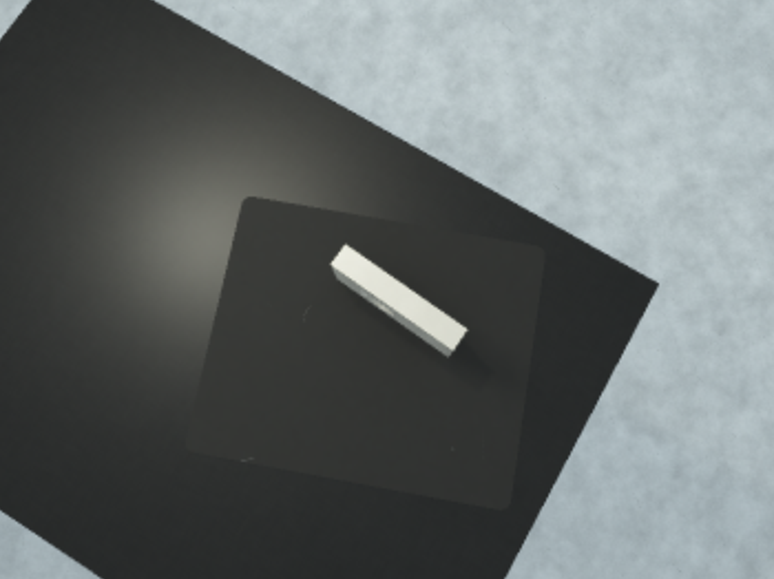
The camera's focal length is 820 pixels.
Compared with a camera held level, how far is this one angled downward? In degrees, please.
81
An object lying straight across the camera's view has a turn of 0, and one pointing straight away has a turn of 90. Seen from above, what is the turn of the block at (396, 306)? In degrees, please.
35
